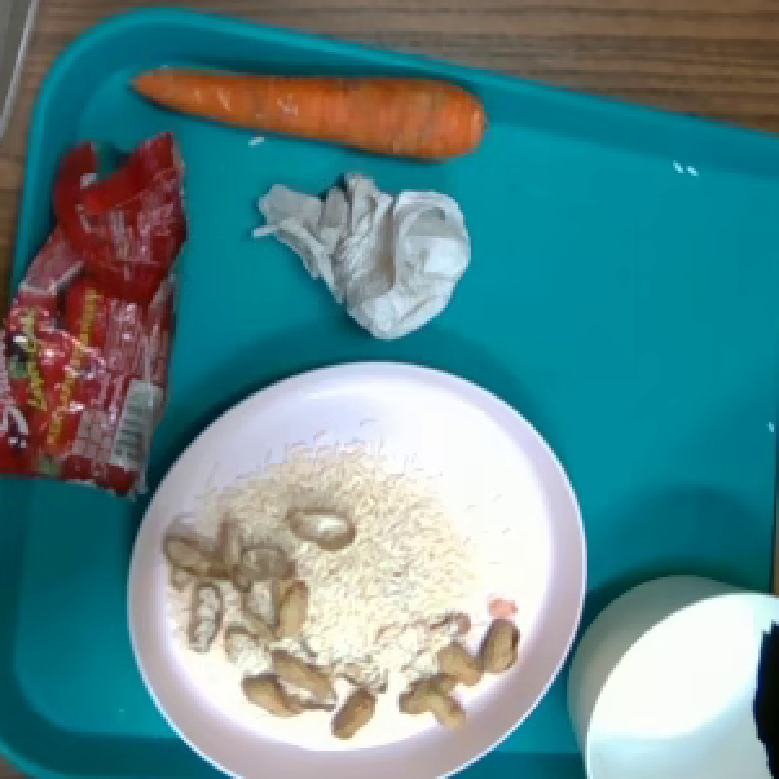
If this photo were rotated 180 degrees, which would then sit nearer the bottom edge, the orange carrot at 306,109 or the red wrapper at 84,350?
the orange carrot

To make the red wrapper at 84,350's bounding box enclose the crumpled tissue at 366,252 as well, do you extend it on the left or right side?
right

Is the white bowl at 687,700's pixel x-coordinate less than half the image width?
no

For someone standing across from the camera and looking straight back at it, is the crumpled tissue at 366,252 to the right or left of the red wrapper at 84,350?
left

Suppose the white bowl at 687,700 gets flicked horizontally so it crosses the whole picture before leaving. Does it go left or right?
left

